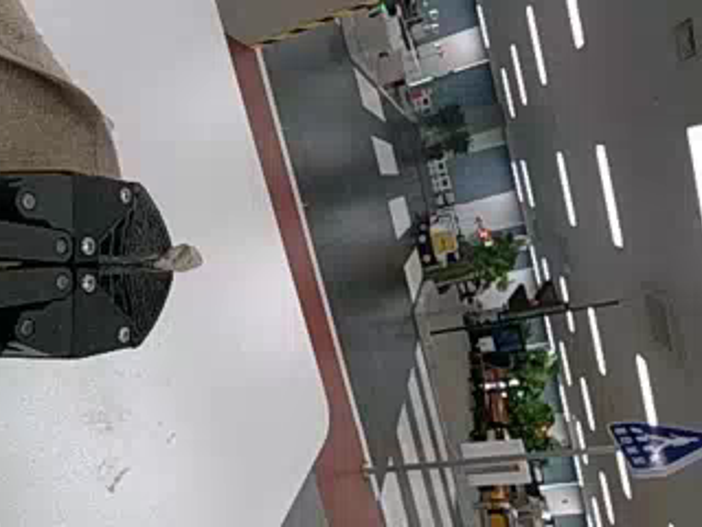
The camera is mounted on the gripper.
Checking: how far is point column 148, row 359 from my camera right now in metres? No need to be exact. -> About 0.3 meters.
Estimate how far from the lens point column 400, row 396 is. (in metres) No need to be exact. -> About 4.7 meters.
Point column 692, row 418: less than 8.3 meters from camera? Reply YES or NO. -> YES.
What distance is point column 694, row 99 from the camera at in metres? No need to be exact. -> About 3.5 meters.
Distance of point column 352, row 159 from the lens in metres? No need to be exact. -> About 5.1 meters.
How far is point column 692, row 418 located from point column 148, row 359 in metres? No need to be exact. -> About 6.1 meters.
